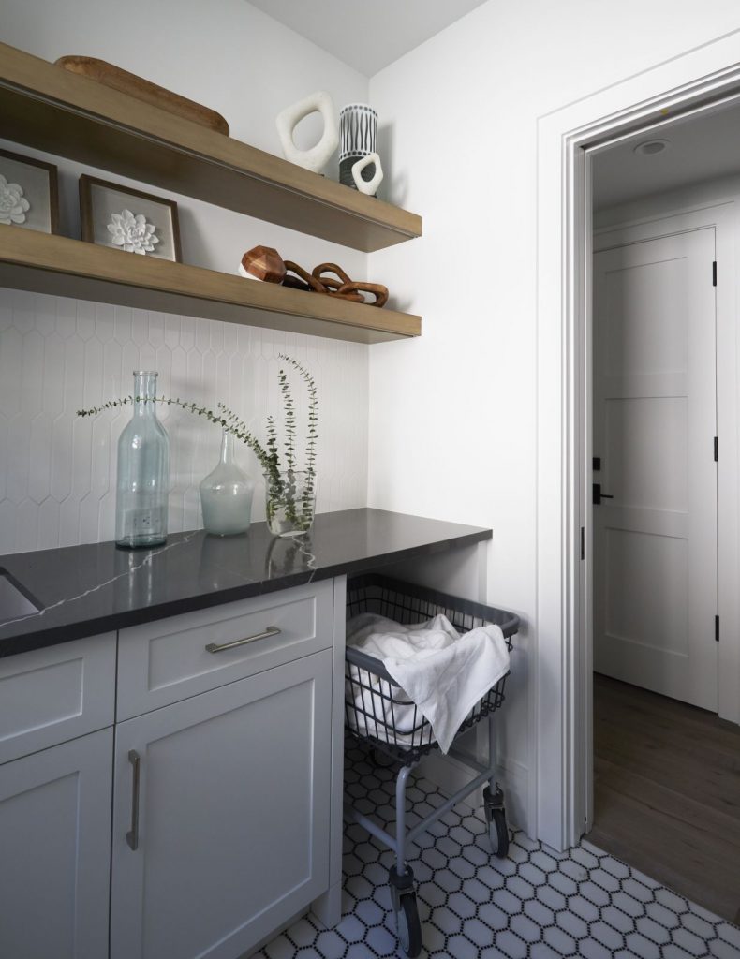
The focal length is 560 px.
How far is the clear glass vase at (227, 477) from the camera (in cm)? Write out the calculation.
Edges: (223, 429), (232, 536)
Actual size ≈ 30.8 cm
Size in pixels = sqrt((232 - 223)^2 + (536 - 429)^2) = 107 px
Distance = focal length * actual size / size in pixels = 560 * 30.8 / 107 = 161.2 cm
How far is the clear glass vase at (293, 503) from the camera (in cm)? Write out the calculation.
Edges: (291, 470), (291, 536)
Actual size ≈ 19.3 cm
Size in pixels = 536 - 470 = 66 px
Distance = focal length * actual size / size in pixels = 560 * 19.3 / 66 = 163.8 cm
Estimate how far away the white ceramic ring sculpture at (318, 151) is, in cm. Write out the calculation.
Edges: (319, 93), (319, 174)
Actual size ≈ 25.1 cm
Size in pixels = 174 - 93 = 81 px
Distance = focal length * actual size / size in pixels = 560 * 25.1 / 81 = 173.5 cm
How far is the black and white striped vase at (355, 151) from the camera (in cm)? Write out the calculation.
Edges: (358, 104), (356, 189)
Actual size ≈ 28.6 cm
Size in pixels = sqrt((358 - 356)^2 + (189 - 104)^2) = 85 px
Distance = focal length * actual size / size in pixels = 560 * 28.6 / 85 = 188.4 cm
